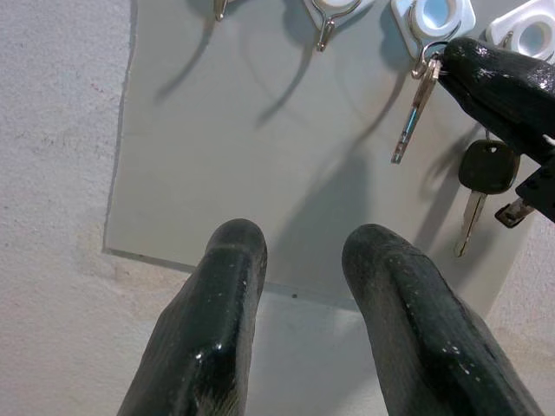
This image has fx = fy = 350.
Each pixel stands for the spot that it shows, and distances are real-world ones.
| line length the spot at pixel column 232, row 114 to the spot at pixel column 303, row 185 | 7cm |
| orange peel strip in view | no |
